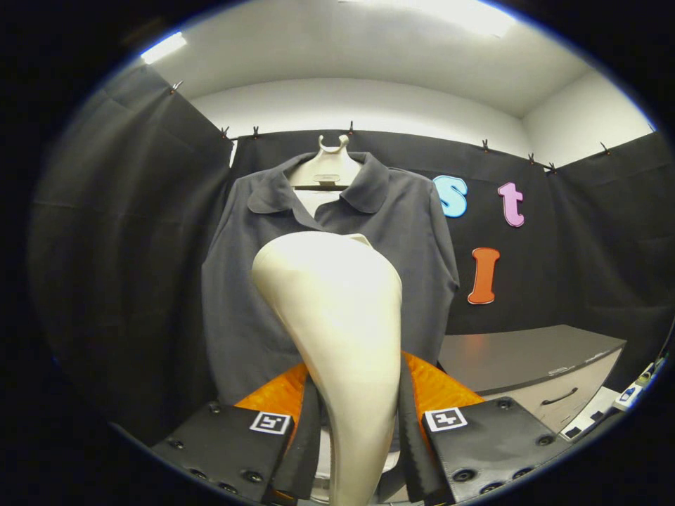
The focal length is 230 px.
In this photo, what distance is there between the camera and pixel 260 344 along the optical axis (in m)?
0.34

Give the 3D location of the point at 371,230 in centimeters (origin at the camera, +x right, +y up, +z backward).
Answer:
(5.6, 4.2, -37.8)

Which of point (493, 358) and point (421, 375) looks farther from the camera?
point (493, 358)

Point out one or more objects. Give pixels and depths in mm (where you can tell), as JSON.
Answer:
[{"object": "cabinet", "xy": [537, 358], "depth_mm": 311}, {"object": "garment steamer", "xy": [335, 309], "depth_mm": 107}, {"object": "pale hanger", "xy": [326, 169]}]

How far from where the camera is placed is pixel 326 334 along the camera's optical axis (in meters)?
0.10

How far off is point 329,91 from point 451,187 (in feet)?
5.19

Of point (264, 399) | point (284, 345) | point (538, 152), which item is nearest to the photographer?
point (264, 399)

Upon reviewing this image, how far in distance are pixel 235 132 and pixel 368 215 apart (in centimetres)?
162.5

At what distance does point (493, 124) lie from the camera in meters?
1.57

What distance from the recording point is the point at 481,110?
1.59m

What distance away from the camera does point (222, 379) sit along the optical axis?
0.31m

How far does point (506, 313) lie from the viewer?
97.2cm

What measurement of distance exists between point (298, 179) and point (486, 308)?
113.4 centimetres

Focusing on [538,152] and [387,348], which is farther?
[538,152]

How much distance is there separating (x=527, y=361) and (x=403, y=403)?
1.593 ft

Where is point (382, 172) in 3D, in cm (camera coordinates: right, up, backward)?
(7.9, 16.9, -39.1)

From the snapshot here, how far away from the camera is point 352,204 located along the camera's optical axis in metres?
0.37

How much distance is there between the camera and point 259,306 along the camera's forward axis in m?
0.35
